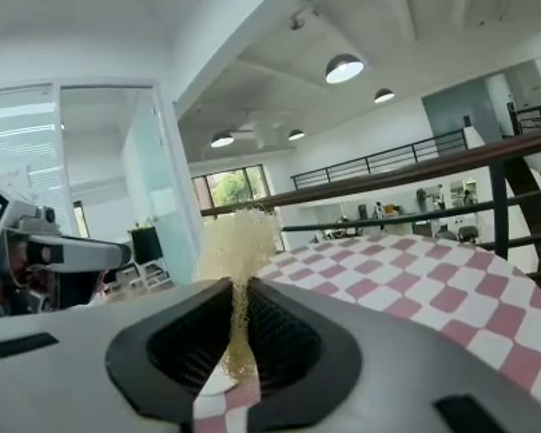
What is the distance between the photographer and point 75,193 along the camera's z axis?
2730 mm

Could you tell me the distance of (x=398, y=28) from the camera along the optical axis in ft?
9.584

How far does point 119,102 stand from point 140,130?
443 millimetres

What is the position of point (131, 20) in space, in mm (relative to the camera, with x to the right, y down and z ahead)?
(-1429, -2017, 1181)

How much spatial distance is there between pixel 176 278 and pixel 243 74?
3.860 meters

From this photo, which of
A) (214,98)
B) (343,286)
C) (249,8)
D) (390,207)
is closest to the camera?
(343,286)

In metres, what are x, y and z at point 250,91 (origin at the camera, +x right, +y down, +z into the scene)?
(-0.417, -2.931, 4.147)

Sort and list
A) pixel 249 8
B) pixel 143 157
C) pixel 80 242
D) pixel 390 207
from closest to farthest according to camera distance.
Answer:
pixel 80 242
pixel 249 8
pixel 143 157
pixel 390 207

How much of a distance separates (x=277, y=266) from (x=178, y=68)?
2.007 m

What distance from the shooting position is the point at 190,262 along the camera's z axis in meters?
1.931

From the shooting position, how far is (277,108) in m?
5.318

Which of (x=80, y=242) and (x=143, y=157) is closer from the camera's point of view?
(x=80, y=242)

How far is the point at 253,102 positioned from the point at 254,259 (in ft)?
17.997

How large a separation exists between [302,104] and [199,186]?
12.865 ft

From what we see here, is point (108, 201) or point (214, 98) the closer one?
point (108, 201)

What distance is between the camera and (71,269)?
14.5cm

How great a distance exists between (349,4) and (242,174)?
5.143 m

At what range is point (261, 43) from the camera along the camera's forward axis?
276.6cm

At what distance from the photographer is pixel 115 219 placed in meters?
3.371

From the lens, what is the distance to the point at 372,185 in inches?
35.88

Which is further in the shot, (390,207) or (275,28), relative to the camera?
(390,207)

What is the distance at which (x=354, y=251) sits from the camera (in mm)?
752

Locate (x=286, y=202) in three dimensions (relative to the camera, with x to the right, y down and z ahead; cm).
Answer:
(10.4, -8.8, 130.1)
